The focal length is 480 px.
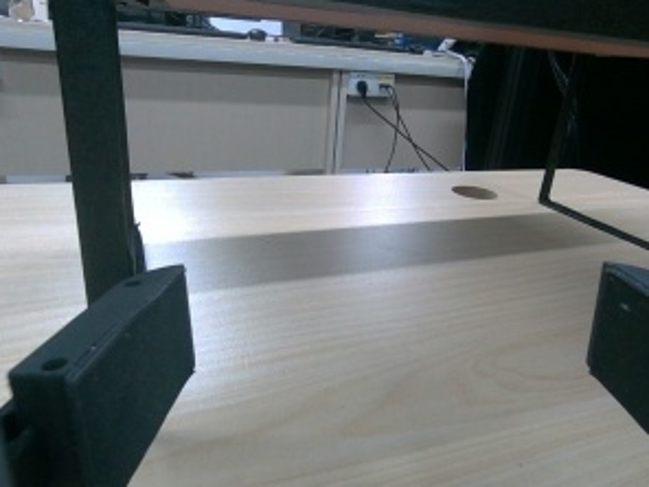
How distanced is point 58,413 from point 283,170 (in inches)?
56.20

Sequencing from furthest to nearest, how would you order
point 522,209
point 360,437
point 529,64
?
1. point 529,64
2. point 522,209
3. point 360,437

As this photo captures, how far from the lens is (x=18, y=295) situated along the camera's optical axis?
27.1cm

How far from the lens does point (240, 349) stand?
232 millimetres

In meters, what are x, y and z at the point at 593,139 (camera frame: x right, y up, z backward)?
(0.623, 0.242, -1.070)

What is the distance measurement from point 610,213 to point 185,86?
1115mm

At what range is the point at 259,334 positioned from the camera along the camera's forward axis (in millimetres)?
246

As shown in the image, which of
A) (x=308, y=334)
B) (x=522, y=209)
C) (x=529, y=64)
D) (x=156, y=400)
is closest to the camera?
(x=156, y=400)

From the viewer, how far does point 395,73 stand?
144.4 cm

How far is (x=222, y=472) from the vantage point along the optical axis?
0.163 metres

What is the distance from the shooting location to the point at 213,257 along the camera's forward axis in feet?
1.091

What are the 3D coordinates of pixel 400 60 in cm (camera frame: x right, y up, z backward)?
(23.2, 55.9, -145.3)

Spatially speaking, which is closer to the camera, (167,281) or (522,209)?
(167,281)

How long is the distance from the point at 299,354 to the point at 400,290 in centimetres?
9.7

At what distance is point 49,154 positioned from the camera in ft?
4.418

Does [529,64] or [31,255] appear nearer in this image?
[31,255]

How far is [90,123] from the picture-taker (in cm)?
14.9

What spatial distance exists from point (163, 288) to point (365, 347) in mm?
167

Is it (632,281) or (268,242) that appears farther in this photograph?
(268,242)

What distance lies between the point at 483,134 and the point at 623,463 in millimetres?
1280

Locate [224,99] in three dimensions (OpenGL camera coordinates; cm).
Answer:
(-27.3, 39.6, -134.2)

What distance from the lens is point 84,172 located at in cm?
15.2

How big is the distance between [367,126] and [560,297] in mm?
1244
